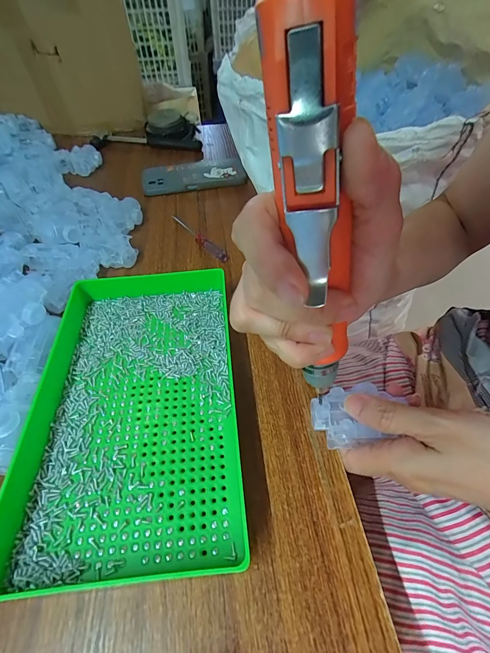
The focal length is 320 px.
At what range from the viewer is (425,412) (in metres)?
0.201

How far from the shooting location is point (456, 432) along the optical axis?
18.6cm

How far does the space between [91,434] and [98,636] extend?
11.7cm

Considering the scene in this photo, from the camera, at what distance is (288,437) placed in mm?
253

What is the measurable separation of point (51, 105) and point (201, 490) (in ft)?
2.696

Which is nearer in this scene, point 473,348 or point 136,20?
point 473,348

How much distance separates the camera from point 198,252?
1.316ft

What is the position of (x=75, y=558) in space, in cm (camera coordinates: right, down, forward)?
(-10.4, 14.2, 19.4)

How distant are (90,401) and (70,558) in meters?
0.106

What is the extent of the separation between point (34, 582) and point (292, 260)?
0.755 feet

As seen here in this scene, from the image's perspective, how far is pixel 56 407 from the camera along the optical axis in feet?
0.845

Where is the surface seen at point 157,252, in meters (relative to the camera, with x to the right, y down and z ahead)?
(-0.112, -0.095, 0.407)

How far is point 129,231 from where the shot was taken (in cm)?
42.2

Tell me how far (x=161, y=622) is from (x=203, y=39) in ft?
9.048

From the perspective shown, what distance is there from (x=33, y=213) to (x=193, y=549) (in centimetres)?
45.0

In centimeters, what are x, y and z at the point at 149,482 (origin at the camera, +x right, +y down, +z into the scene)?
(-6.6, 10.8, 22.1)

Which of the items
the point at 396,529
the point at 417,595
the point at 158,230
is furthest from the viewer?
the point at 158,230

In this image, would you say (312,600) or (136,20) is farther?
(136,20)

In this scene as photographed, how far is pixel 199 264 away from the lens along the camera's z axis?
390 millimetres

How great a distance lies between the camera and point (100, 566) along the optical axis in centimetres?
19.3

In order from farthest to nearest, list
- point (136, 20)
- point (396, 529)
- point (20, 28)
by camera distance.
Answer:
1. point (136, 20)
2. point (20, 28)
3. point (396, 529)

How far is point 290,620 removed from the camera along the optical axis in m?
0.184

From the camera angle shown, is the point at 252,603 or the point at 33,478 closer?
the point at 252,603
